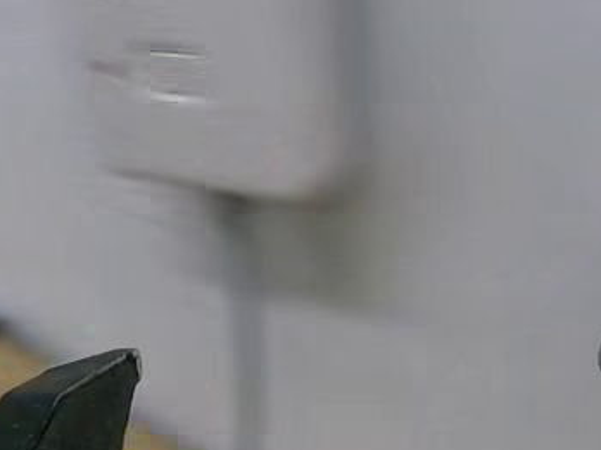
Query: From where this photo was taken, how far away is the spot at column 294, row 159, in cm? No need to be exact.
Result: 18
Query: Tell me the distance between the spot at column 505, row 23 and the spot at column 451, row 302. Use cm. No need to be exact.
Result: 7
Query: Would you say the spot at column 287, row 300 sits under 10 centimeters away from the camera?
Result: no
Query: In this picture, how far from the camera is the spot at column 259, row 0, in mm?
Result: 158
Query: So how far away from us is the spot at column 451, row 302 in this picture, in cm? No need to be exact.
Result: 18
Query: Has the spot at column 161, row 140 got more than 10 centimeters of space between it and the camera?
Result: yes
